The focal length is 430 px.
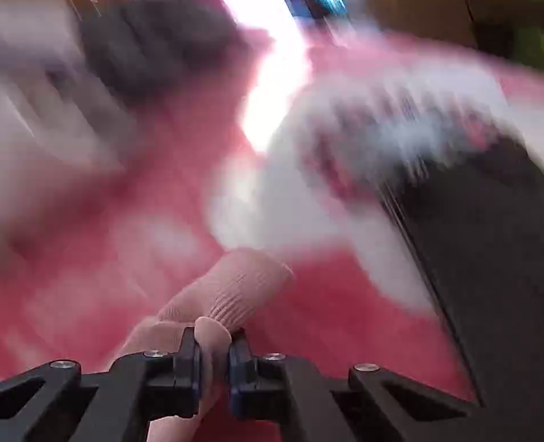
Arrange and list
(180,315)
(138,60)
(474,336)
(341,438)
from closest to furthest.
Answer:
(341,438), (474,336), (180,315), (138,60)

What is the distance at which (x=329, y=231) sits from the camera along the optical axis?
188 mm

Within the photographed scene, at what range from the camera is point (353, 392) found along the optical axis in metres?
0.086

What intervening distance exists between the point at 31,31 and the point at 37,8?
0.046 metres

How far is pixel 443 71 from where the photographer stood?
0.257 metres

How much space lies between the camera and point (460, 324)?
0.434ft

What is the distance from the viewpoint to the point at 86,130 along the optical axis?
31.0 cm

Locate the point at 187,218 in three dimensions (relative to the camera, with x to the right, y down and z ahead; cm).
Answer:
(-4.8, -0.2, 24.2)

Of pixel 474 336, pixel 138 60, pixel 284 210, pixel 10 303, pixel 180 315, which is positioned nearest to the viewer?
pixel 474 336

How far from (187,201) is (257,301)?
110mm

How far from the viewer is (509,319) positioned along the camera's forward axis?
0.125 m

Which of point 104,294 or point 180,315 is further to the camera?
point 104,294

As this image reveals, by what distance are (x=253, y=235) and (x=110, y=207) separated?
135 millimetres

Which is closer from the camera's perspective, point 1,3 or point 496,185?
point 496,185

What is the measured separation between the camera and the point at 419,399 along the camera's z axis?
0.079 m

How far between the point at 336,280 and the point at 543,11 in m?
0.655

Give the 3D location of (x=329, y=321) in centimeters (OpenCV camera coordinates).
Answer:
(2.2, 3.7, 15.8)

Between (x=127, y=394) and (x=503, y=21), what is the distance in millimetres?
781

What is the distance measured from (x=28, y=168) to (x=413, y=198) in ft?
0.802

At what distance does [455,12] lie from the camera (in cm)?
67.5

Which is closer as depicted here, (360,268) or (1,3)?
(360,268)

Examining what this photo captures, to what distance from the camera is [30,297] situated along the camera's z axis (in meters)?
0.261

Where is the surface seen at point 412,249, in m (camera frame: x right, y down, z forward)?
(0.057, 0.011, 0.165)
